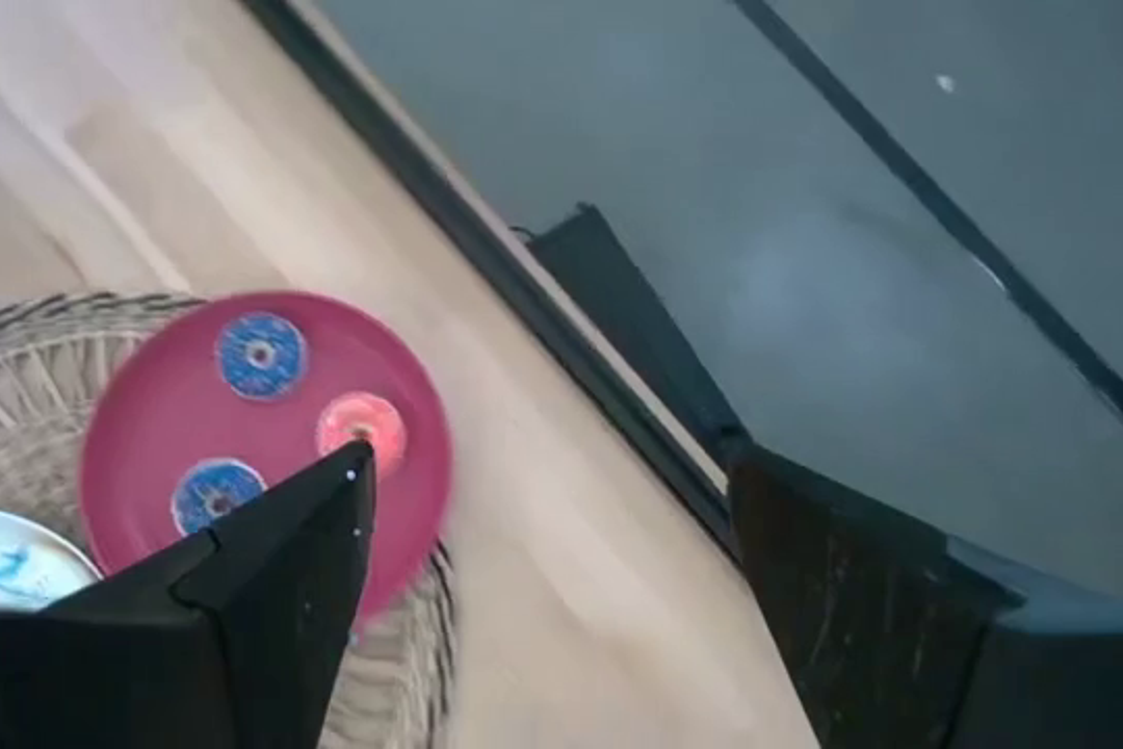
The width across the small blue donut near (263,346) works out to 0.05 metres.
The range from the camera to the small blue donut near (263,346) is 0.39 metres.
